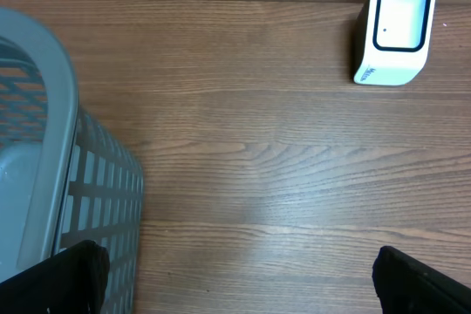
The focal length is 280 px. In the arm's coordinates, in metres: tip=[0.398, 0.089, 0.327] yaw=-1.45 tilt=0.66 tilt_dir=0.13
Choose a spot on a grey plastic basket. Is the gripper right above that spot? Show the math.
Grey plastic basket: pixel (51, 182)
Going straight down, the gripper lands at: (239, 225)
Offset right in the picture: about -0.100 m
Offset up in the picture: about 0.030 m
Picture right, in the arm's axes = (cos(yaw), sin(yaw)) = (cos(-1.45), sin(-1.45)) = (0.121, -0.993)
Picture up, in the arm's axes = (-sin(yaw), cos(yaw)) = (0.993, 0.121)
Move = offset right * picture right + offset up * picture up = -0.100 * (0.121, -0.993) + 0.030 * (0.993, 0.121) = (0.018, 0.103) m
New position = tip + move = (0.398, 0.089) + (0.018, 0.103) = (0.416, 0.192) m
Distance to move = sqrt(0.018^2 + 0.103^2) = 0.105 m
Lined up (within 0.02 m)? 0.105 >= 0.02, so no
